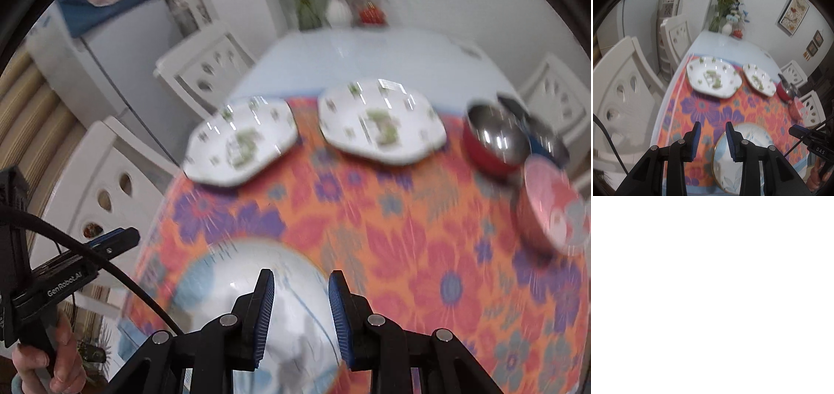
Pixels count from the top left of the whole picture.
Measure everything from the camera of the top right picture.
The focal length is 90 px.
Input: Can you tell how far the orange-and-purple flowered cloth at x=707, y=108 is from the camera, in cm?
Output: In camera coordinates, the orange-and-purple flowered cloth at x=707, y=108 has a depth of 25.6 centimetres.
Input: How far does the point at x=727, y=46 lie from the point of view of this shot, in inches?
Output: From where the picture was taken, the point at x=727, y=46 is about 21.5 inches away.
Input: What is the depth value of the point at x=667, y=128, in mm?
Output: In this image, the depth of the point at x=667, y=128 is roughly 196 millimetres.
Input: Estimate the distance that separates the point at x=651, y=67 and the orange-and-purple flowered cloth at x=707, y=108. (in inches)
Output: Going straight from the point at x=651, y=67 to the orange-and-purple flowered cloth at x=707, y=108 covers 44.1 inches.
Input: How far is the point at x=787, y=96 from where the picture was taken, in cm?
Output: The point at x=787, y=96 appears at a camera distance of 34.8 centimetres.
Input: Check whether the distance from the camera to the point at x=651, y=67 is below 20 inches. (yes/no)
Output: No.
